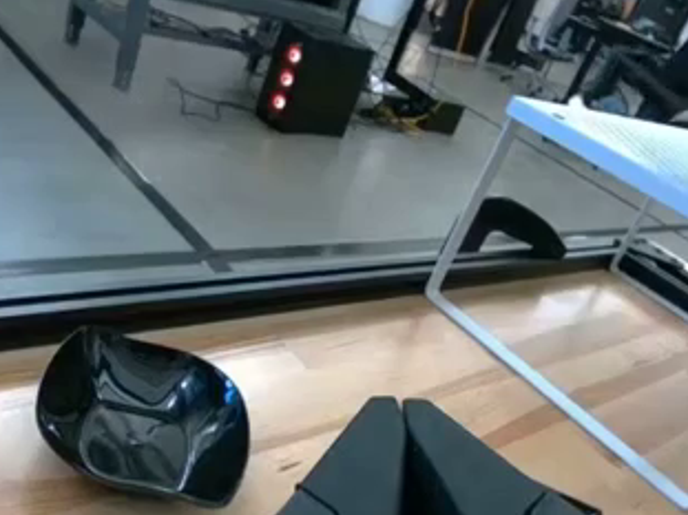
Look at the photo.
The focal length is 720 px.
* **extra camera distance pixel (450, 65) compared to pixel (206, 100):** 1.07 m
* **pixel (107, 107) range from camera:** 3.15 m
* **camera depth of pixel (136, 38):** 3.53 m
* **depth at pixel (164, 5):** 4.19 m
